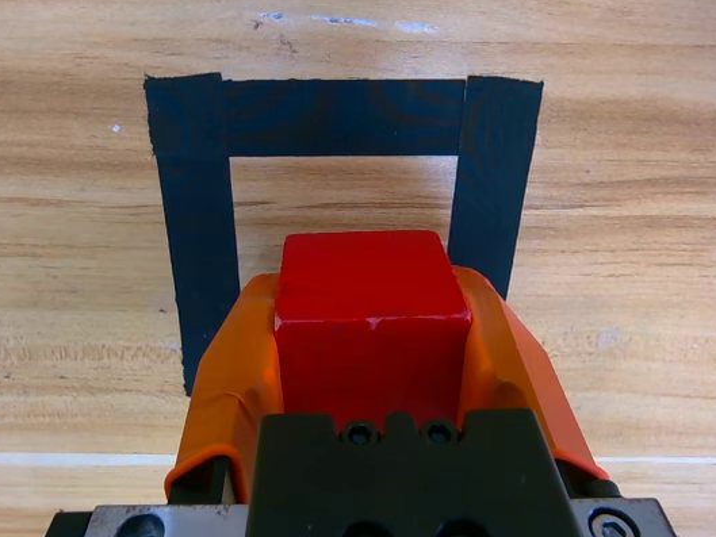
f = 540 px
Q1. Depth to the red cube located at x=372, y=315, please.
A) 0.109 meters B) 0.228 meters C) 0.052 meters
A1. A)

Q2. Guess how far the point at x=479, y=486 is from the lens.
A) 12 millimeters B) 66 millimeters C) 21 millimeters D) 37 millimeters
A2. B)

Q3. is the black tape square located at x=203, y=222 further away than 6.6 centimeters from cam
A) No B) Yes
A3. B)

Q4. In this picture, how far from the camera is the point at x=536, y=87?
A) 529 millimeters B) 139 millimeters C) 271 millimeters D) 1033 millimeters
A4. B)

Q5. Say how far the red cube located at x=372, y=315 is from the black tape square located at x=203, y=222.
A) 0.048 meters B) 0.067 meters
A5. B)

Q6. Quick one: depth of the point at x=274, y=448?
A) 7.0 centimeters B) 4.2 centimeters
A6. A)

